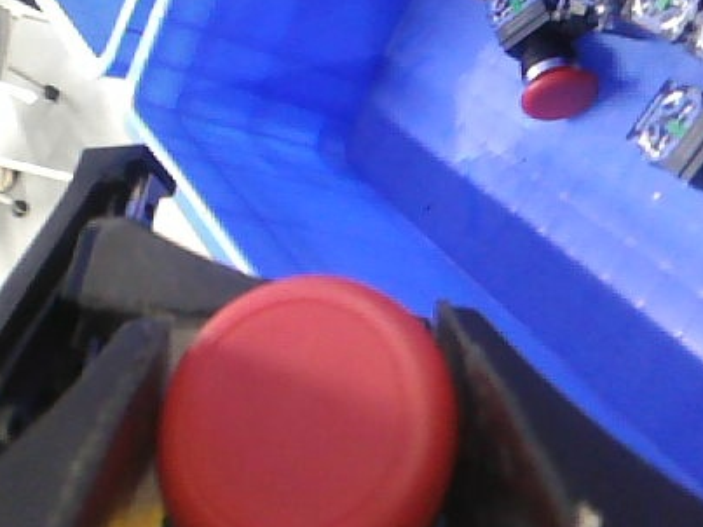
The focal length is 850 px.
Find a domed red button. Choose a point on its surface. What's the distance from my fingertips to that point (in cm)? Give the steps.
Where the fingertips would meet: pixel (303, 378), depth ~ 11.7 cm
Domed red button: pixel (311, 423), depth ~ 9.6 cm
Forward = object depth - fingertip depth = 9.6 - 11.7 = -2.1 cm
Right of the fingertips ~ 0.1 cm
Down from the fingertips ~ -0.1 cm
Total distance = sqrt(forward**2 + right**2 + down**2) = sqrt((-2.1)**2 + 0.1**2 + (-0.1)**2) = 2.1 cm
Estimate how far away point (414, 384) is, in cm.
9.6
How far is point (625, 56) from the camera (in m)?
0.40
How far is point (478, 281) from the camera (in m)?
0.45
